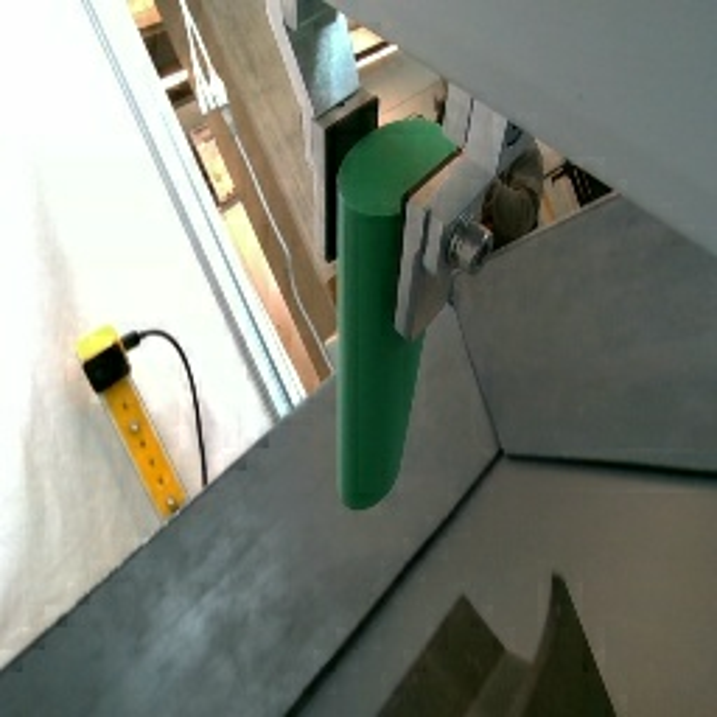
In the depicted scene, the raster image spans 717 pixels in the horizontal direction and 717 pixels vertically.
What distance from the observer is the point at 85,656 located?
16.05 inches

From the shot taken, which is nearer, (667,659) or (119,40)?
(667,659)

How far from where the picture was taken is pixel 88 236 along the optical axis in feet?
1.820

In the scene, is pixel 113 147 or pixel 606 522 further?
pixel 113 147

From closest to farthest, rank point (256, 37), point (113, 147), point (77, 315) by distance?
point (77, 315) < point (113, 147) < point (256, 37)

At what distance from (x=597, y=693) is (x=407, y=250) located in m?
0.228

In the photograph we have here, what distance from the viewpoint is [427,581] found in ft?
1.386

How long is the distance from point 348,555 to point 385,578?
4.1 cm

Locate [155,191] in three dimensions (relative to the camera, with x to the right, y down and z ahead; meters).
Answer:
(-0.264, -0.173, 0.591)

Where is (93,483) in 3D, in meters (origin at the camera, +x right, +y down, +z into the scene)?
(-0.312, 0.111, 0.530)

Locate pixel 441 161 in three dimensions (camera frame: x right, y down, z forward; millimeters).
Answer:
(26, -43, 126)

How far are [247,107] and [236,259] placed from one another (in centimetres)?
279.7

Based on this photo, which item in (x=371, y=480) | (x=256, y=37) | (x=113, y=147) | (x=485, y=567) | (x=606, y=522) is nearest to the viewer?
(x=371, y=480)

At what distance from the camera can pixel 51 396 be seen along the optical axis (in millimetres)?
517

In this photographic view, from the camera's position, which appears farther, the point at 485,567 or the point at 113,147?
the point at 113,147

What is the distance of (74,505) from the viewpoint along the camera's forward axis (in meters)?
0.513

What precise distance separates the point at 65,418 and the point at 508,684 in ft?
1.690

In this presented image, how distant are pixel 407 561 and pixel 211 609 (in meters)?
0.198

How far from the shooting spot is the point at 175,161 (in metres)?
0.590

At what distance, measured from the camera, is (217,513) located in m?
0.482

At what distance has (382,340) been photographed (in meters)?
0.142

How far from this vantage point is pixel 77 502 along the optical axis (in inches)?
20.28

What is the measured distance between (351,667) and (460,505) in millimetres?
176
